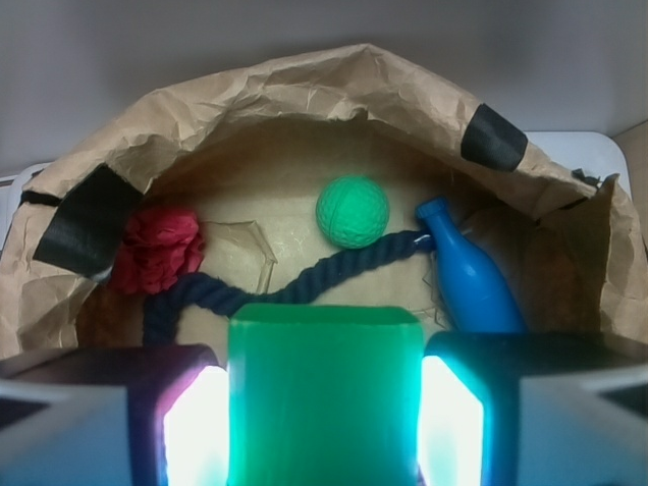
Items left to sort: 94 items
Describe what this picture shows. A gripper holds a green block above a nest of crumpled brown paper containing a green ball, a blue bottle, a dark blue rope and a crumpled red object.
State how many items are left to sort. 94 items
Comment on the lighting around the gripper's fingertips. Bright, overexposed light glows on both sides of the gripped object.
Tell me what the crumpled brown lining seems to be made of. Brown paper
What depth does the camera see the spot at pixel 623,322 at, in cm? 9.8 centimetres
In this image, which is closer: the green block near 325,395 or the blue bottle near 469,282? the green block
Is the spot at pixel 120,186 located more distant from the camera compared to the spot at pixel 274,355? yes
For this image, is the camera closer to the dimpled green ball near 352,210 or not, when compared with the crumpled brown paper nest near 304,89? no
